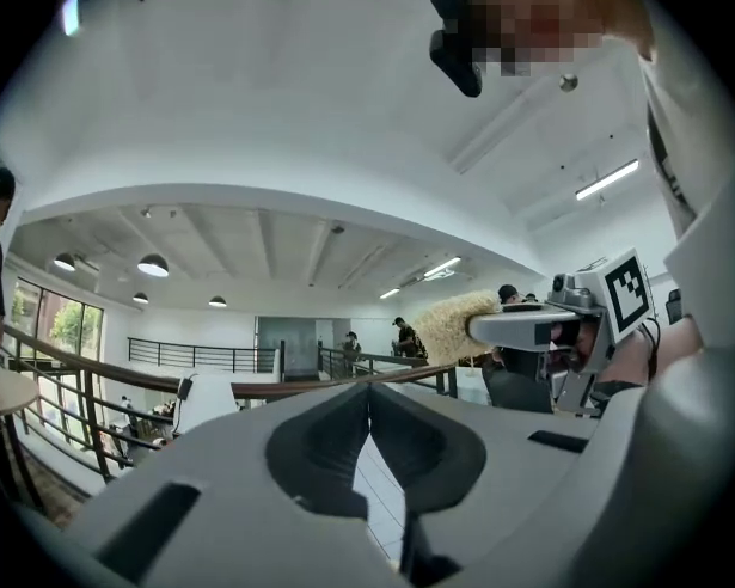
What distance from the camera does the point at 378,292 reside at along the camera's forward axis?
19.854 feet

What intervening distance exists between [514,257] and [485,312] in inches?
113.86

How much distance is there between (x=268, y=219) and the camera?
2936 mm

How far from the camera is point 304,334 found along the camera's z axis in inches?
207.68

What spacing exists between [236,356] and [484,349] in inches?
225.80

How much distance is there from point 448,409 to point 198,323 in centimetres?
599.6

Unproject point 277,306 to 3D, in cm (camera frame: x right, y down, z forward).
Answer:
(-263.2, 36.9, 496.9)

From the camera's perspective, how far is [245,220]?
9.169ft

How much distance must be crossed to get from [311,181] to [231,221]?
2775 mm

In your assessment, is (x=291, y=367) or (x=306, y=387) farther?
(x=291, y=367)

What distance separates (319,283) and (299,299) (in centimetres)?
78.4

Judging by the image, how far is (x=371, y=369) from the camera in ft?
7.983

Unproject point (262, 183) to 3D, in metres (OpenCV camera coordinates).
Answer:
(-0.632, -0.668, 0.896)

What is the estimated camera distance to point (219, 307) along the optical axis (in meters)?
4.194

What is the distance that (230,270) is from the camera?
421.1 cm

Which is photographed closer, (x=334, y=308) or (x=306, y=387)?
(x=306, y=387)

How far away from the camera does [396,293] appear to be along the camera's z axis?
5967mm

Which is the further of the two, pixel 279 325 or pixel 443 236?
pixel 279 325

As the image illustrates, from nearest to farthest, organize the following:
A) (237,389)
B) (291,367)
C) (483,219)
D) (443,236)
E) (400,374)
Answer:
(237,389), (400,374), (443,236), (483,219), (291,367)

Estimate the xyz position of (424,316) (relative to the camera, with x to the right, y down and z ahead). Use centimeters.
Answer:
(5.8, 2.2, 17.8)

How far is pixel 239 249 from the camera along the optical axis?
11.462ft

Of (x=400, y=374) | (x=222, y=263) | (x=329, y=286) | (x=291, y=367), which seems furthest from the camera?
(x=329, y=286)

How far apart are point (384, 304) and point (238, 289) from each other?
178.16 inches
